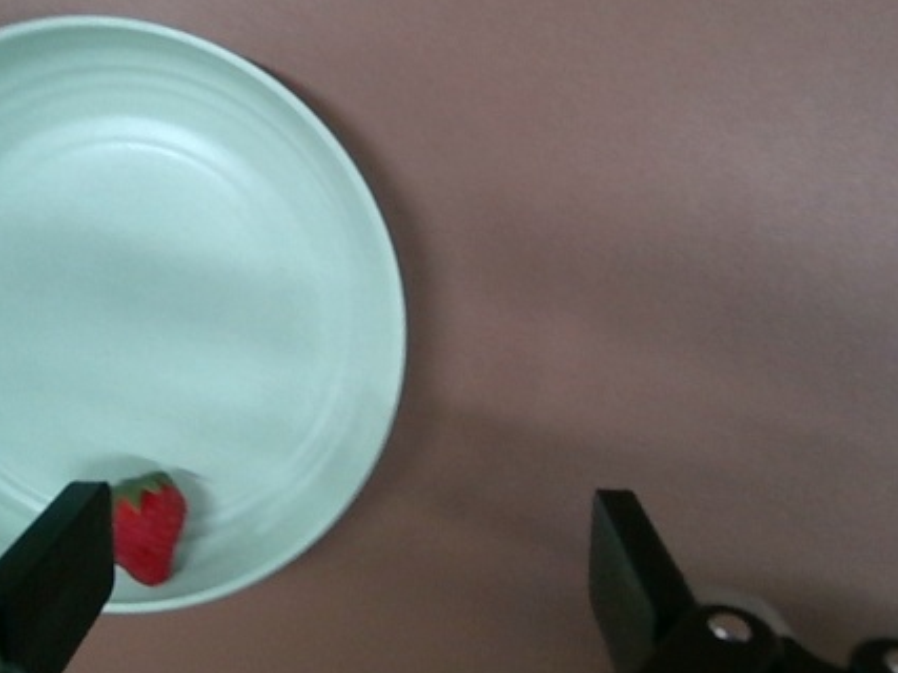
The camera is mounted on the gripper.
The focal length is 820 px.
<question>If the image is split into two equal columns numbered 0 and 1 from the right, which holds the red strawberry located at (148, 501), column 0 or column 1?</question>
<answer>column 1</answer>
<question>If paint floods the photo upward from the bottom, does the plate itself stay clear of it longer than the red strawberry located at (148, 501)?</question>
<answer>yes</answer>
